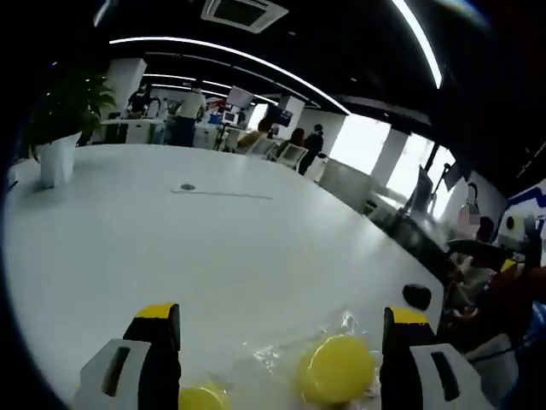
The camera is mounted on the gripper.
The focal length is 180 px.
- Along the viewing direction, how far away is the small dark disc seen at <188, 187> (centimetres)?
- 41.0 cm
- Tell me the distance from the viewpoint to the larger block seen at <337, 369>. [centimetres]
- 11.8 cm
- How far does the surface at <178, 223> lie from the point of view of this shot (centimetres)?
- 28.1 cm
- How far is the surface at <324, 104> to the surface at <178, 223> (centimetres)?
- 639.6 cm
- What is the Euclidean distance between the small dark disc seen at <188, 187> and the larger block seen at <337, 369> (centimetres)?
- 46.8 cm
